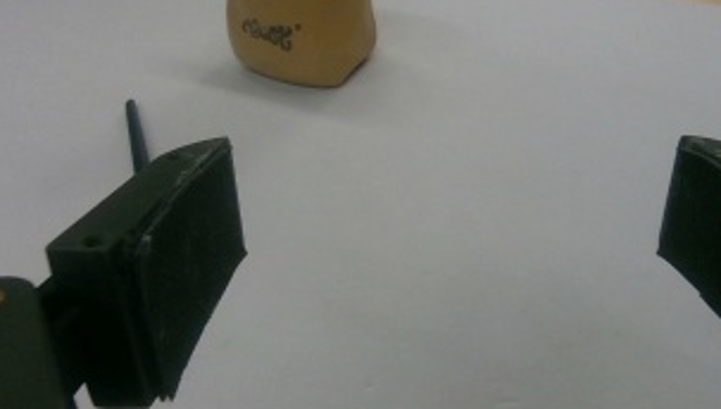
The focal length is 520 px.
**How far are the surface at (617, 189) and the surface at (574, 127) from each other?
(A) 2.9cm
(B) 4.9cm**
(B)

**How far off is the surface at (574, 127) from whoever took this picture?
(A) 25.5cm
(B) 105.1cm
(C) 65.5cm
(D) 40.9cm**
(A)

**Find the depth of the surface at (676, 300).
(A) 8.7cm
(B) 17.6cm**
(B)

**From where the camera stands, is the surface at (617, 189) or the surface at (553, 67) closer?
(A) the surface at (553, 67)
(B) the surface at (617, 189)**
(B)

